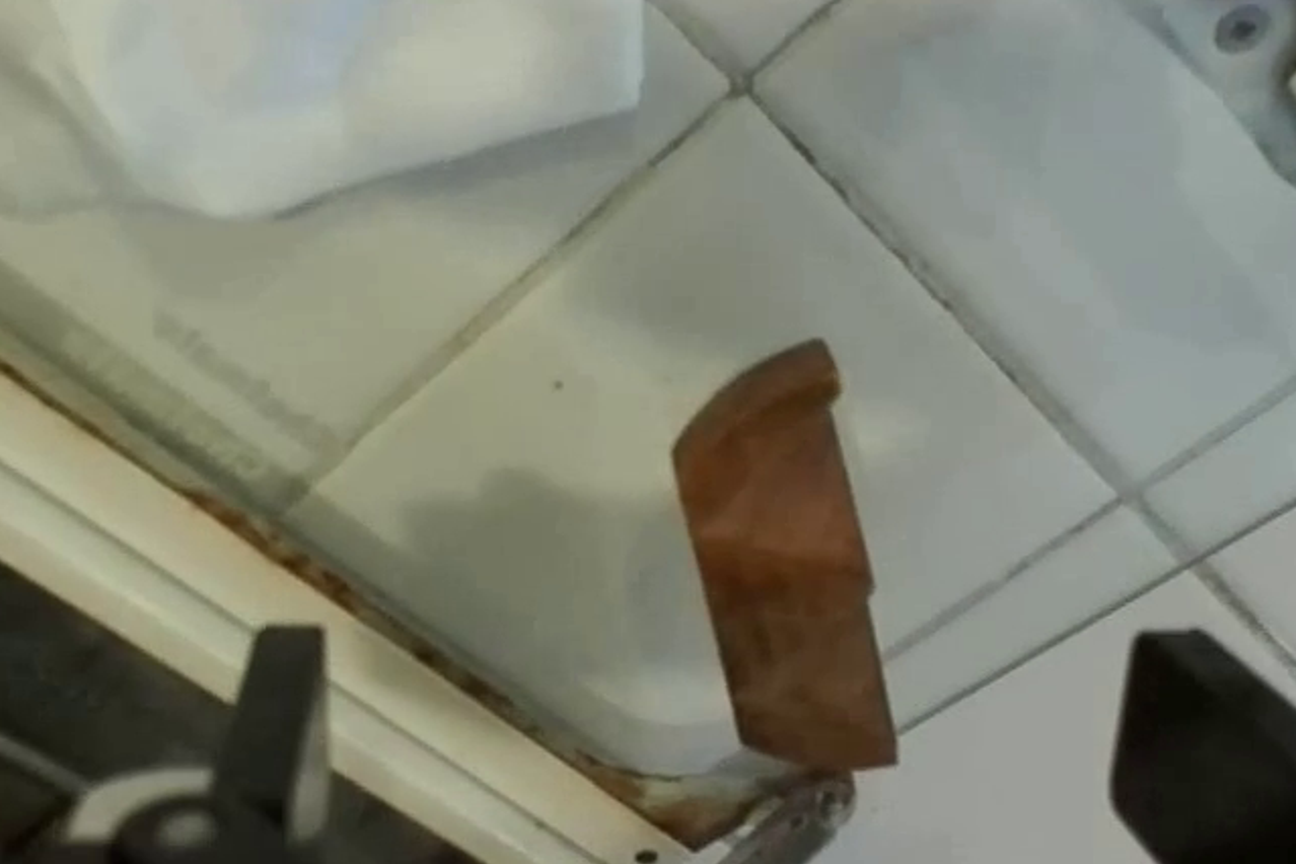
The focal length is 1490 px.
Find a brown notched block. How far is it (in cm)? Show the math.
Location: (763, 473)
Opposite edges: (699, 576), (864, 550)
Apparent span = √((864 − 699)² + (576 − 550)²) = 167 px
Physical span ≈ 2.4 cm
Distance from the camera = focal length × physical span ÷ apparent span = 1490 × 2.4 ÷ 167 = 21.4 cm
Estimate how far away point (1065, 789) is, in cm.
32.2
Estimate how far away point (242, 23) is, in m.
0.202
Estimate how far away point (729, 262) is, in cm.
24.2
